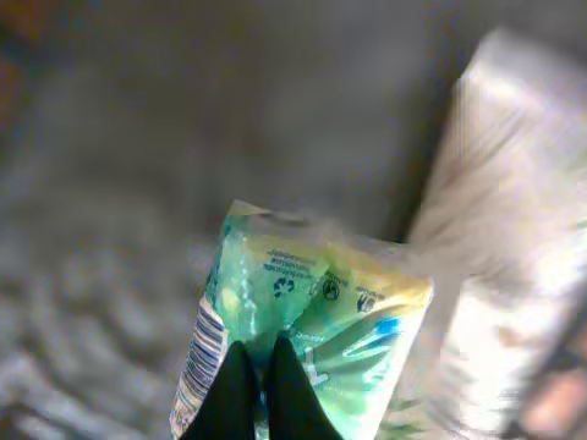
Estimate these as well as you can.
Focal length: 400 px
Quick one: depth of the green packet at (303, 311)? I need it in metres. The green packet at (303, 311) sits about 0.095 m away.
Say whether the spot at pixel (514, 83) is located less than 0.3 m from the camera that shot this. Yes.
